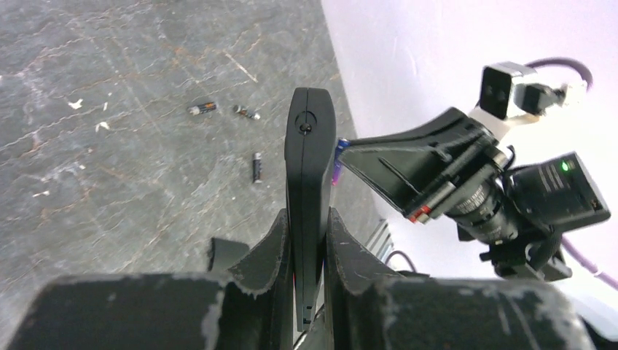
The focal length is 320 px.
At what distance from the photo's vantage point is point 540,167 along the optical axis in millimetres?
280

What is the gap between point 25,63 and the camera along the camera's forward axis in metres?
0.231

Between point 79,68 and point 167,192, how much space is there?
0.128 meters

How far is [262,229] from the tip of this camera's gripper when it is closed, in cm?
28.7

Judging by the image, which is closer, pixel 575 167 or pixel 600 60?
pixel 575 167

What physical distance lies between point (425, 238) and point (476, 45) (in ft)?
1.544

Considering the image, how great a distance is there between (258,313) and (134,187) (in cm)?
28.3

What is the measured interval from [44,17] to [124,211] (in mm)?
165

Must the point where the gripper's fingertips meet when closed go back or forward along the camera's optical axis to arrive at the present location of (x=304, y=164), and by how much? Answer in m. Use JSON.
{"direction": "back", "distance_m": 0.067}

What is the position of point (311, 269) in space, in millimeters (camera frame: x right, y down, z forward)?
(-1, 33, 111)

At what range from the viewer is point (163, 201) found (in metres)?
0.307

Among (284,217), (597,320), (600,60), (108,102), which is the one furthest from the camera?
(600,60)

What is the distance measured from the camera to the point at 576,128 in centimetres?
61.8

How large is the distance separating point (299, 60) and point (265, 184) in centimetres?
27.9

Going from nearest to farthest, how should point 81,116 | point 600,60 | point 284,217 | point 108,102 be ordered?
1. point 284,217
2. point 81,116
3. point 108,102
4. point 600,60

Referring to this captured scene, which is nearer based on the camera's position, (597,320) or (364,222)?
(597,320)

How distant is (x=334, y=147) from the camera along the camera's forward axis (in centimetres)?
8.5

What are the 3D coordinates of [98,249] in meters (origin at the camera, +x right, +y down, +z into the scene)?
(-0.173, 0.059, 0.250)

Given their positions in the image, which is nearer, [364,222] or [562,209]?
[562,209]

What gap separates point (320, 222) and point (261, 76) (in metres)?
0.429

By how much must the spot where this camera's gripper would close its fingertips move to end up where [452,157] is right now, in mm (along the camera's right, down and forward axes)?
(120, -35, 118)

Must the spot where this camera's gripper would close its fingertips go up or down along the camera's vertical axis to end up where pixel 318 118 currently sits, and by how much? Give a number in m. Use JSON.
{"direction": "up", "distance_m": 0.034}

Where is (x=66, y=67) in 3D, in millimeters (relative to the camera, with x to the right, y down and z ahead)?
(-201, -88, 253)

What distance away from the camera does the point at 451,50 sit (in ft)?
2.228

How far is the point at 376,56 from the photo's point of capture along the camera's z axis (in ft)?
2.458

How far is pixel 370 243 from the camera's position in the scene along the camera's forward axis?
0.733 m

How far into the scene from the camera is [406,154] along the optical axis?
267mm
